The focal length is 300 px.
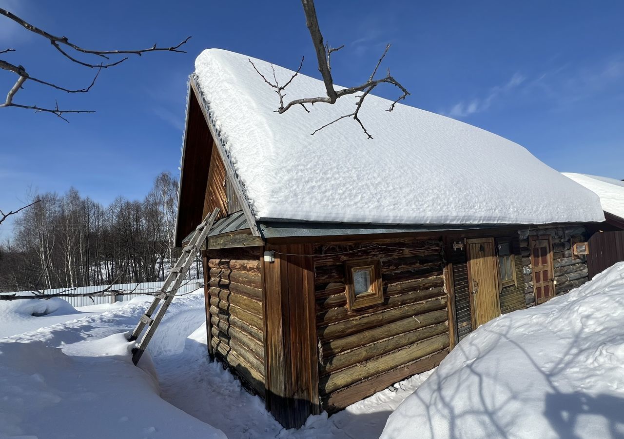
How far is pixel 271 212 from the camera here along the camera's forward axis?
11.1 feet

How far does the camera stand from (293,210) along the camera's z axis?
3.54 metres

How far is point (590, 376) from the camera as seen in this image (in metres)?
2.07

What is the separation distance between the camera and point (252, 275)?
4621mm

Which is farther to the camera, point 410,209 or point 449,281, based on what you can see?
point 449,281

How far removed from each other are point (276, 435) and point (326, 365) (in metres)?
0.99

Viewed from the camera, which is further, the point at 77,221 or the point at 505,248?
the point at 77,221

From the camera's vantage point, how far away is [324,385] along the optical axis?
4.05 meters

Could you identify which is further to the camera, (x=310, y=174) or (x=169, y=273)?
(x=169, y=273)

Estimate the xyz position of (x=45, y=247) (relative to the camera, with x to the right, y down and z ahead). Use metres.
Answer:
(-17.91, 1.88, 20.34)

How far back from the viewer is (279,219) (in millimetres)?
3477

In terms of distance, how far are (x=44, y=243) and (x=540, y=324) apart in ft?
81.6

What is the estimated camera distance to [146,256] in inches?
1006

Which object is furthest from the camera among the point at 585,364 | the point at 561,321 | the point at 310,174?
the point at 310,174

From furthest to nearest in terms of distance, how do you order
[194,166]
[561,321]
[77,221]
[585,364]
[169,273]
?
[77,221], [194,166], [169,273], [561,321], [585,364]

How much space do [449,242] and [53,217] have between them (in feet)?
87.5

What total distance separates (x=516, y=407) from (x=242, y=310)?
12.5 feet

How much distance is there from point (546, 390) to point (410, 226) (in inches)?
106

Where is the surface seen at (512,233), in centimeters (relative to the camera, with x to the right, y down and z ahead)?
(454, 33, 686)

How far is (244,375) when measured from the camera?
193 inches

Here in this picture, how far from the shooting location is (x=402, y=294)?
500cm

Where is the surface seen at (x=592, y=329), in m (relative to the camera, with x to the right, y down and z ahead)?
(2.30, 0.90, 2.49)

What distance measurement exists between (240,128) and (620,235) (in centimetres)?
1216
